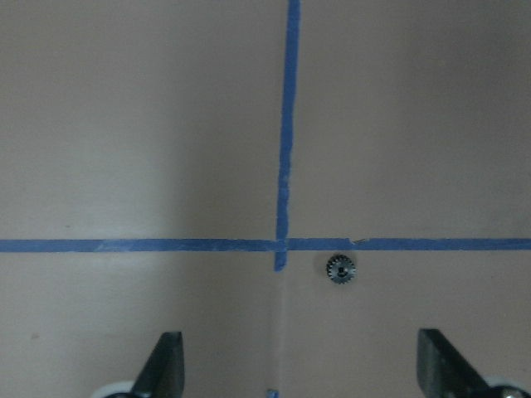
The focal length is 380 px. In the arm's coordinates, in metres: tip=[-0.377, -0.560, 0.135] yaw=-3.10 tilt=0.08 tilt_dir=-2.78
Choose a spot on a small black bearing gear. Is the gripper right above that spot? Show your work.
Small black bearing gear: pixel (340, 265)
Going straight down, the gripper lands at: (271, 255)
Error right in the image ≈ 0.056 m
Error up in the image ≈ -0.009 m
Image right, in the arm's axes = (cos(yaw), sin(yaw)) = (cos(-3.10), sin(-3.10)) = (-0.999, -0.042)
Image up, in the arm's axes = (-sin(yaw), cos(yaw)) = (0.042, -0.999)
Move = error right × image right + error up × image up = 0.056 × (-0.999, -0.042) + (-0.009) × (0.042, -0.999) = (-0.056, 0.007) m
Goal = tip + move = (-0.377, -0.560) + (-0.056, 0.007) = (-0.433, -0.553) m
Length of the move = √((-0.056)² + 0.007²) = 0.056 m
Lined up (within 0.02 m)? 0.056 ≥ 0.02, so no
